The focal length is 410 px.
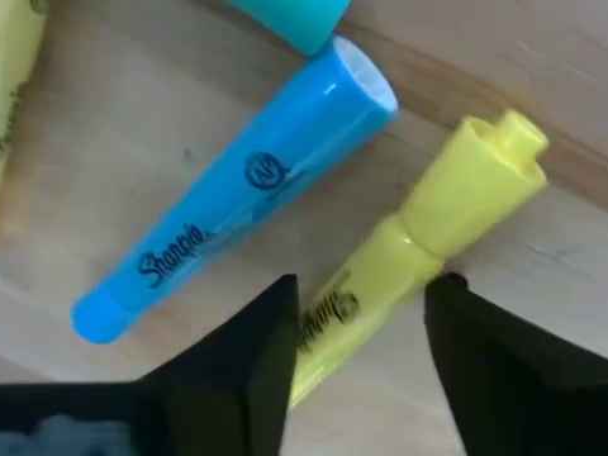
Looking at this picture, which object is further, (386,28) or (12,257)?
(12,257)

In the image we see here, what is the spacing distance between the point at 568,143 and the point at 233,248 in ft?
0.269

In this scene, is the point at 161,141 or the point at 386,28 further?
the point at 161,141

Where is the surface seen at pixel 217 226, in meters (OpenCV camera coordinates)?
(-0.018, 0.000, 0.089)

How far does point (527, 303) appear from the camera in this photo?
3.83 inches

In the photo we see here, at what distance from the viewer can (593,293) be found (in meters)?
0.091

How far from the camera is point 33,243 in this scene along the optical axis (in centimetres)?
13.5

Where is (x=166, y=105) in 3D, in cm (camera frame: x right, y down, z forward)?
(-3.1, -2.8, 9.5)

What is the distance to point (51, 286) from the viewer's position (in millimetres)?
145

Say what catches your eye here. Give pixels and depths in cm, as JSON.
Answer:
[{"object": "blue marker", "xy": [233, 215], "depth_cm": 8.7}]

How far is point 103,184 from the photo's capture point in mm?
113

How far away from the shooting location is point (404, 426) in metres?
0.136

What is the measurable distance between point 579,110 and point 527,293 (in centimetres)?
4.4

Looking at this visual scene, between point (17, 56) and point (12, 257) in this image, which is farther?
point (12, 257)

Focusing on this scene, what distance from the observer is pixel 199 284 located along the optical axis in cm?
12.4

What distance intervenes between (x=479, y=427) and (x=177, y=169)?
0.088 m

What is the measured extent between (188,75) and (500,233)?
0.251 feet

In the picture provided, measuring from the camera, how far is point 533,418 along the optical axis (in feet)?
0.197
